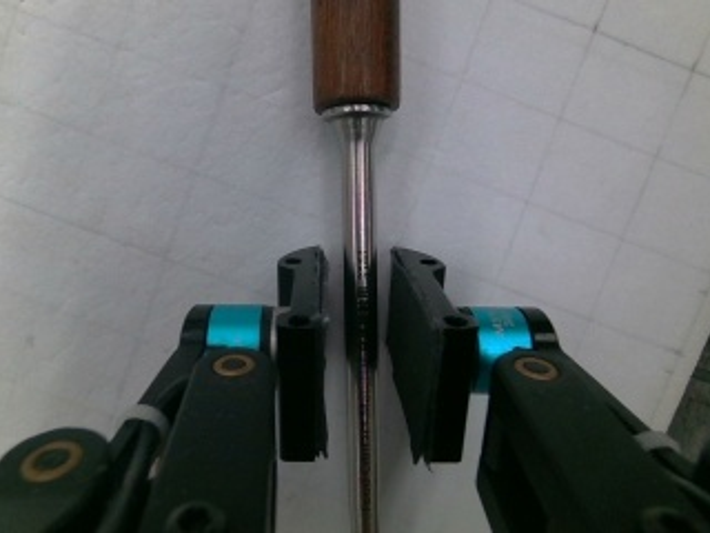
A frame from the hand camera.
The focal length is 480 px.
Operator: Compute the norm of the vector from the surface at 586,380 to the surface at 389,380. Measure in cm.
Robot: Estimated: 4.6 centimeters.
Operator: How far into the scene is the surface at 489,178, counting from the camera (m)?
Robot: Maybe 0.109 meters.
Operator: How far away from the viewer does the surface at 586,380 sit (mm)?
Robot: That's 68 millimeters.
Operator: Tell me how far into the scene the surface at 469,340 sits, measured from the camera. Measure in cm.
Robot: Around 7.0 centimeters.
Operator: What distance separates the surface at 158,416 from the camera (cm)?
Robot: It's 6.2 centimeters away.
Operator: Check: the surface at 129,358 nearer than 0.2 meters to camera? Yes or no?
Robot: yes
